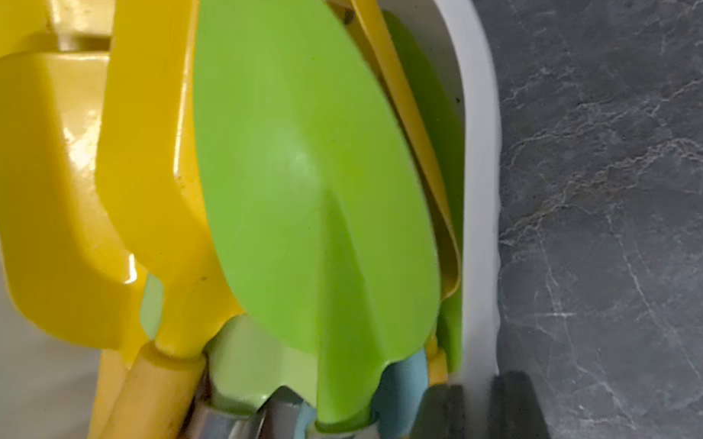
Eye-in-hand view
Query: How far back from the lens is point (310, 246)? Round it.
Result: 12 cm.
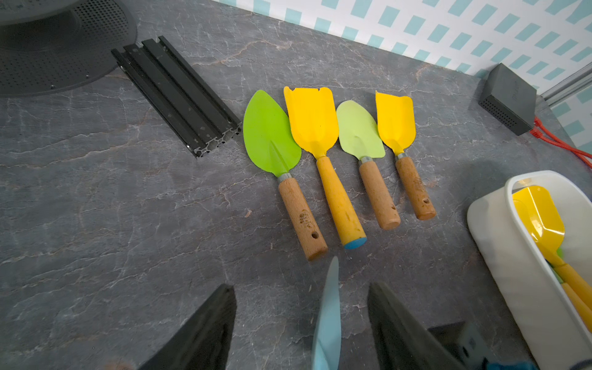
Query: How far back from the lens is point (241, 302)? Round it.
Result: 18 cm.
